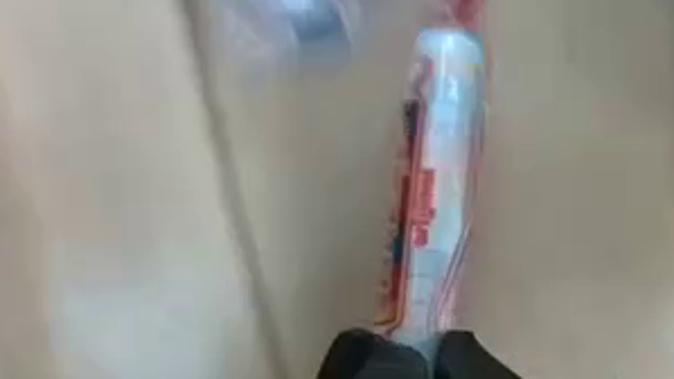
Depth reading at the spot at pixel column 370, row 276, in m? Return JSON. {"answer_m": 0.123}
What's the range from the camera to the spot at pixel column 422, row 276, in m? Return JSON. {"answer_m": 0.108}
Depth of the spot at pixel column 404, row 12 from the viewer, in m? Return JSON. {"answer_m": 0.133}
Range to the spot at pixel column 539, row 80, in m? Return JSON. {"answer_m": 0.131}
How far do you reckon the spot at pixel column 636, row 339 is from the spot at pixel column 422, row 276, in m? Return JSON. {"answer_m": 0.044}
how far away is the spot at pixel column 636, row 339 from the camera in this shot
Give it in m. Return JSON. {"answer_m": 0.123}
